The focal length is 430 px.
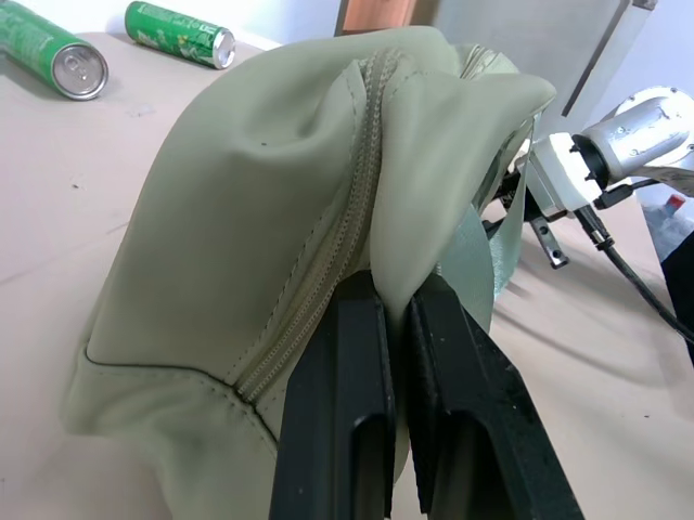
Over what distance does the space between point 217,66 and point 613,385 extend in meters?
0.585

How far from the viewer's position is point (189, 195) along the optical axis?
0.096m

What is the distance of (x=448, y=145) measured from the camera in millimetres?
86

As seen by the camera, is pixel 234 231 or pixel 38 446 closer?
pixel 234 231

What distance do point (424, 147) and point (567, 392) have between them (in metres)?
0.230

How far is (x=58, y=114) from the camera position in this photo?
384 millimetres

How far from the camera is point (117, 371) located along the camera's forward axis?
0.412ft

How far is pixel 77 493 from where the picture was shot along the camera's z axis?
14.8 cm

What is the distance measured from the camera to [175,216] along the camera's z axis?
0.099 metres

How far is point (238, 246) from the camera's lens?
0.327 ft

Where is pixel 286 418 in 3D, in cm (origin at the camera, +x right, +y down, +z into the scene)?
(-0.9, 2.2, 6.1)

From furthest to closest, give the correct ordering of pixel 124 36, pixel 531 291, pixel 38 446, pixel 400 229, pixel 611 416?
pixel 124 36, pixel 531 291, pixel 611 416, pixel 38 446, pixel 400 229

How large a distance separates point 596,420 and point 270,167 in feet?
0.806

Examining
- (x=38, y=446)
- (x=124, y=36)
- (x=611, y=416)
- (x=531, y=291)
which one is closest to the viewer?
(x=38, y=446)

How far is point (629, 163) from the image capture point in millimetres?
308

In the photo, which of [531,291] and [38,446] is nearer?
[38,446]

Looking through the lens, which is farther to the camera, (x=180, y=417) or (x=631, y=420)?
(x=631, y=420)

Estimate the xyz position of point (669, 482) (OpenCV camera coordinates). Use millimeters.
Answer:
(165, 114, 220)

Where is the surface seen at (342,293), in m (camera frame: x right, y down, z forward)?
(-0.001, 0.006, 0.077)

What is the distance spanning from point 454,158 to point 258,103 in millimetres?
48

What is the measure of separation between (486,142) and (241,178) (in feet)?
0.170

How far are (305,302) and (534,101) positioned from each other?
0.227ft

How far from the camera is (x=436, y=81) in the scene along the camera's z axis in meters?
0.095
